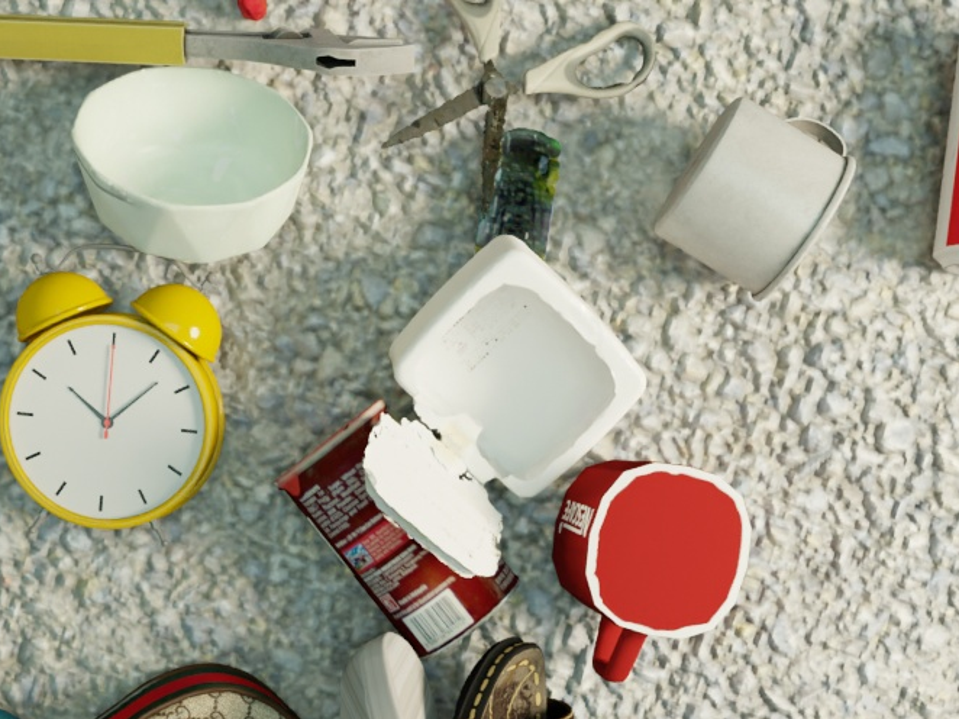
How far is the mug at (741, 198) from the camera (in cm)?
69.2
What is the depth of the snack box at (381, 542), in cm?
69.3
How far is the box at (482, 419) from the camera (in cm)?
65.3
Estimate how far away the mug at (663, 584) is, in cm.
68.8
